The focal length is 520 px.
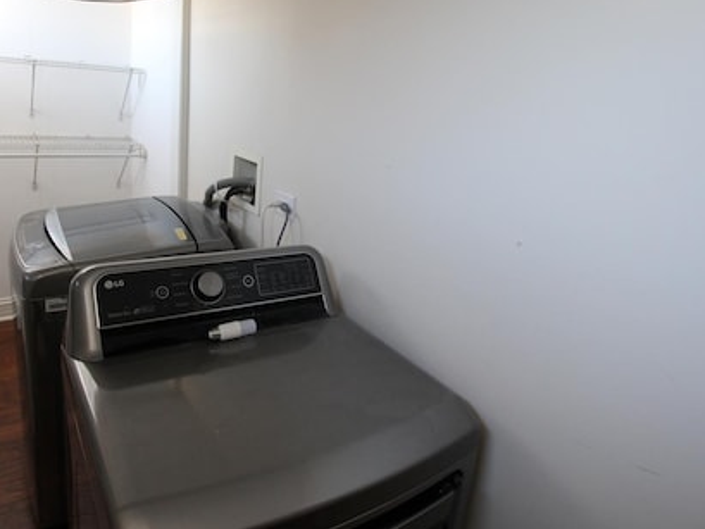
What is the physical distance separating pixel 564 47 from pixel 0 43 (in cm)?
282

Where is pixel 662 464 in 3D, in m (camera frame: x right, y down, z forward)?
(0.45, 0.29, 0.82)

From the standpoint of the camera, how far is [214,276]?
1197 mm

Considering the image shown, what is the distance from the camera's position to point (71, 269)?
4.35ft

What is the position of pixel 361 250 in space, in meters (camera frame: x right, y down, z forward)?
(0.02, -0.04, 1.35)

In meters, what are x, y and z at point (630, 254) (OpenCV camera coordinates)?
(0.41, -0.02, 0.82)

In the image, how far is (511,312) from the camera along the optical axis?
1.00m

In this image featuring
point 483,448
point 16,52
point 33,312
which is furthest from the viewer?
point 16,52

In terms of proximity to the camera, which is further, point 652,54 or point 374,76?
point 374,76

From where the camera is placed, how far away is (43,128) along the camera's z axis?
2.70 m

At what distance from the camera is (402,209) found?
3.94 feet

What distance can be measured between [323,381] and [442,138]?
1.82 feet

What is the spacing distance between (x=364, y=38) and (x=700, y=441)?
40.1 inches

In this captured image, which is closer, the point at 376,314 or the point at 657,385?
the point at 657,385

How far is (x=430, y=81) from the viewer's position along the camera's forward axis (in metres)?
1.09

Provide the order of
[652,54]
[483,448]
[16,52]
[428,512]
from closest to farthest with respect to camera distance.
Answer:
[652,54] < [428,512] < [483,448] < [16,52]

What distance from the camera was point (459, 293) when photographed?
1.09 m

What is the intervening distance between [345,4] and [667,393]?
1.08 meters

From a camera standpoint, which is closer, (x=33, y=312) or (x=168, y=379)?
(x=168, y=379)

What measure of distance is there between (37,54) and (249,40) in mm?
1650

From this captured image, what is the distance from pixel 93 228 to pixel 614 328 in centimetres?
136

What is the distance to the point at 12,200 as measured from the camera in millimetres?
2699

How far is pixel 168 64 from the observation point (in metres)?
2.33
